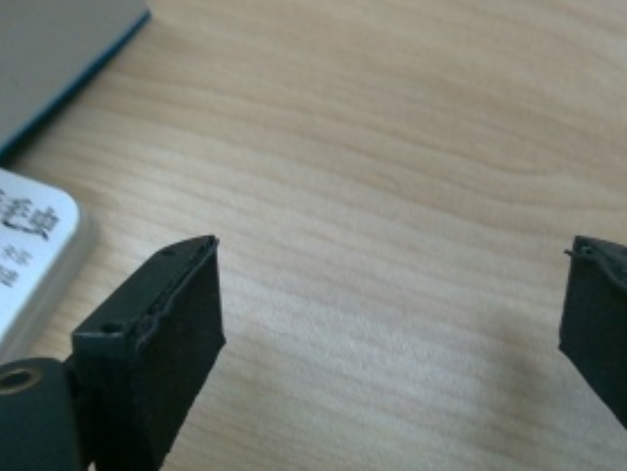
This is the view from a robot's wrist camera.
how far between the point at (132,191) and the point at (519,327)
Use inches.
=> Around 4.3 in.
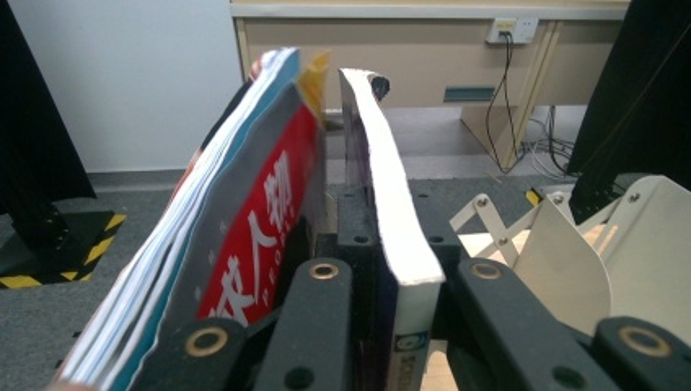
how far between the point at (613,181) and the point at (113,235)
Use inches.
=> Around 78.4 in.
